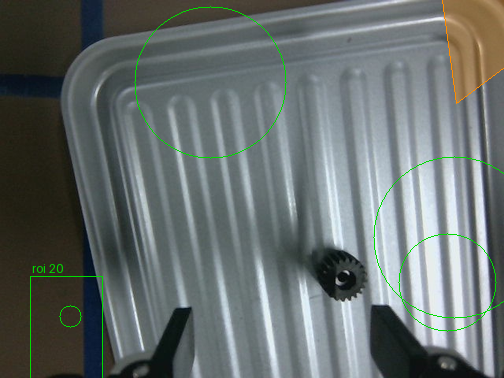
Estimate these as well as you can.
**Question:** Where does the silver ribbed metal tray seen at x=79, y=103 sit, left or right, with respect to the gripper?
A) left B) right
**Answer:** A

